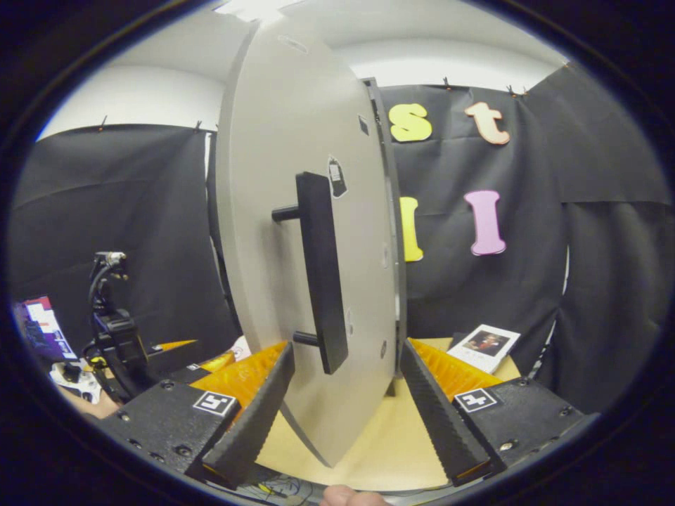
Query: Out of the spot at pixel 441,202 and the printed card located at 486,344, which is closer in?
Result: printed card located at 486,344
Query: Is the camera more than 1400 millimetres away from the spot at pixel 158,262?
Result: no
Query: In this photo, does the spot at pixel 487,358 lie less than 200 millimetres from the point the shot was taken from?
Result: no
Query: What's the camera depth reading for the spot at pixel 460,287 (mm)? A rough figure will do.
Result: 833
